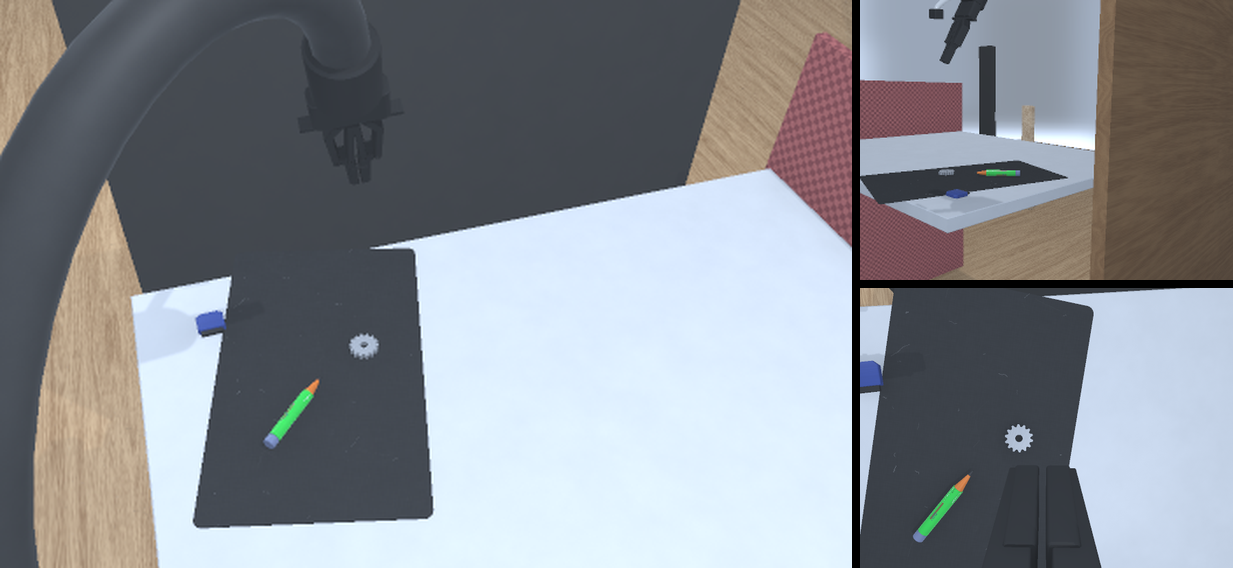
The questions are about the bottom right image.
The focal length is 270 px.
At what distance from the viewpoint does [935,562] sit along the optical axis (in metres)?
0.39

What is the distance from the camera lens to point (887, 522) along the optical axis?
38.1cm

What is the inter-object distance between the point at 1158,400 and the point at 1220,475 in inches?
6.22

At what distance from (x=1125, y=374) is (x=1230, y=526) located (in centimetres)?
30.1

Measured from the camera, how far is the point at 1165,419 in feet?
1.40

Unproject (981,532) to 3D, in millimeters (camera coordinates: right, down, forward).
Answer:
(-96, 154, 397)

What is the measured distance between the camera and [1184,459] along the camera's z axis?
0.43m

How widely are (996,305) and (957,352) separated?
86 mm

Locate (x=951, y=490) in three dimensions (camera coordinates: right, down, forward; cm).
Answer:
(-13.2, 8.7, 37.7)

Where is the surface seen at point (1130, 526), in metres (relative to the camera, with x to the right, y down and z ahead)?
(0.130, 0.153, 0.424)

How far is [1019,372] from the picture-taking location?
39.7cm

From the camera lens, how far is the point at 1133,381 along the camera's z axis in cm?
41.9

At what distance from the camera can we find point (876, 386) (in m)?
0.37

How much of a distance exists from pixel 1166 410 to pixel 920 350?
372 mm

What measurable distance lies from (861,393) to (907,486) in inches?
5.63

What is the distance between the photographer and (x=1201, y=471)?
0.44 meters

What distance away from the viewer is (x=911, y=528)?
0.39 metres
